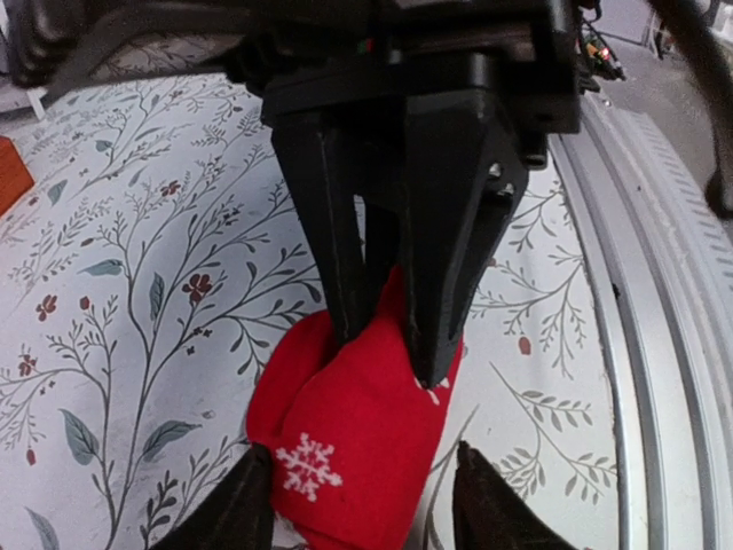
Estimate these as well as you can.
the surface at (615, 306)-the surface at (241, 204) closer to camera ... The surface at (615, 306)
distance the surface at (241, 204) to the surface at (625, 312) ... 21 cm
dist the surface at (101, 134) to the surface at (383, 25) ... 32 cm
camera depth of the surface at (101, 134) ... 28 cm
depth reading for the surface at (383, 25) ... 9 cm
